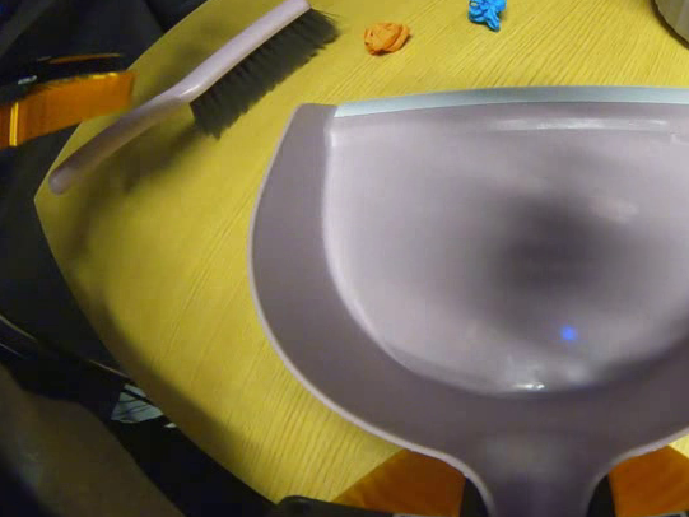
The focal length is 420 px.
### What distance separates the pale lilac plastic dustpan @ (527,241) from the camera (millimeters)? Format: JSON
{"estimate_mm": 144}

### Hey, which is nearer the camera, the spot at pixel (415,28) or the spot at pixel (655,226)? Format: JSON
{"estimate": "spot at pixel (655,226)"}

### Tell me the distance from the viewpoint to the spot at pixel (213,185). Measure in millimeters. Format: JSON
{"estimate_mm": 321}

